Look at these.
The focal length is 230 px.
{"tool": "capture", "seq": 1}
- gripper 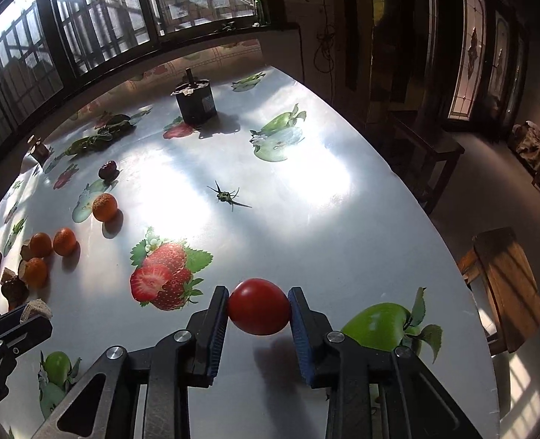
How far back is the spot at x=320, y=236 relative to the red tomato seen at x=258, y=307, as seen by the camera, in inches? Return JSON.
{"value_in": 2.6}
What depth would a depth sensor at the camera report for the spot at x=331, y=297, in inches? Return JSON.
{"value_in": 5.4}
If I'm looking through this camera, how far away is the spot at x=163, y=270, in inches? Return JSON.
{"value_in": 6.5}
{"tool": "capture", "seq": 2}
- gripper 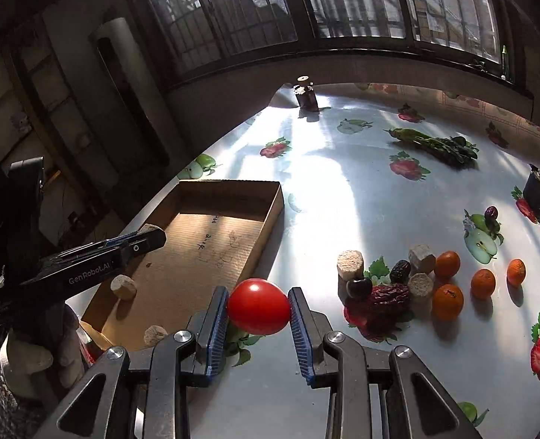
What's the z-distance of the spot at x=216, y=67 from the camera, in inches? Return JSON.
{"value_in": 58.2}
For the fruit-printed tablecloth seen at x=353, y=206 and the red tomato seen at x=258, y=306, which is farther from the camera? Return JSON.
{"value": "fruit-printed tablecloth"}
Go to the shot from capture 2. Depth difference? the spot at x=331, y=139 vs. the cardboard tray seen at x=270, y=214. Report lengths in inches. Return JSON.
{"value_in": 6.3}
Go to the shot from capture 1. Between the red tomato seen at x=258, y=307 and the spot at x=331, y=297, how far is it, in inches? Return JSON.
{"value_in": 2.3}
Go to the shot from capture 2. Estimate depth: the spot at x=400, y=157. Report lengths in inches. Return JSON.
{"value_in": 14.1}
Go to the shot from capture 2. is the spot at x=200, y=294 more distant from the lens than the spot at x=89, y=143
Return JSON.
{"value": false}
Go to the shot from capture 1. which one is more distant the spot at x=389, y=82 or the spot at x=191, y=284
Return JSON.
{"value": "spot at x=389, y=82"}
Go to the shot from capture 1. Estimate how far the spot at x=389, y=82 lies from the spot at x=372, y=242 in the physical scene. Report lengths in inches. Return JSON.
{"value_in": 48.1}
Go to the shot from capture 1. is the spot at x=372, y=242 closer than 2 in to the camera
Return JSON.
{"value": false}
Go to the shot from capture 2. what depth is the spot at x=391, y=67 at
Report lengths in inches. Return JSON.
{"value_in": 34.3}
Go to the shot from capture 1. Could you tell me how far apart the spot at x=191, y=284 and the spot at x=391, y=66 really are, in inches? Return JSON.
{"value_in": 50.9}
